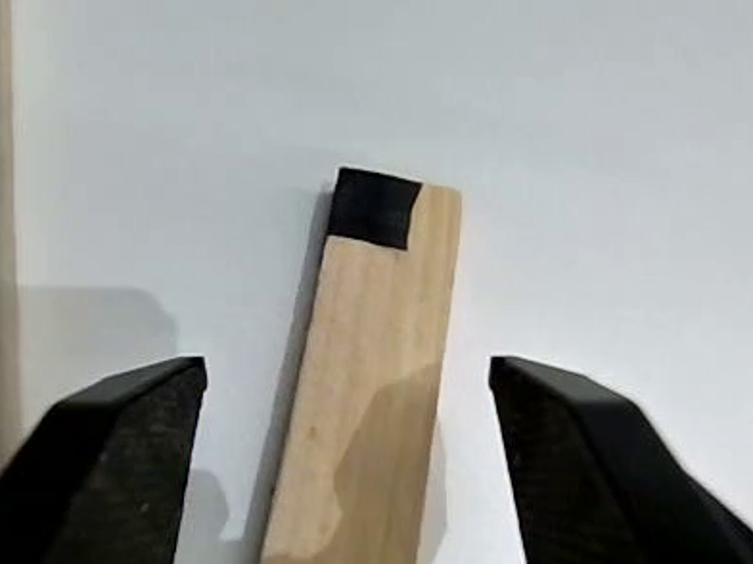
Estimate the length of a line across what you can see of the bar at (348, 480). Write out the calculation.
Physical span ≈ 2.7 cm
Endpoints: (277, 466), (424, 495)
Span in the image = √((424 − 277)² + (495 − 466)²) = 150 px
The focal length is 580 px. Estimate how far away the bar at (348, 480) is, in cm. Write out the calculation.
Distance from the camera = focal length × physical span / span in the image = 580 × 2.7 / 150 = 10.4 cm
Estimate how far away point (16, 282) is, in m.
0.116
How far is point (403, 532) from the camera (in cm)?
10.3
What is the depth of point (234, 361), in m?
0.119
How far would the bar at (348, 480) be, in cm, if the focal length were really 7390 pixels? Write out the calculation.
Distance from the camera = focal length × physical span / span in the image = 7390 × 2.7 / 150 = 133.0 cm
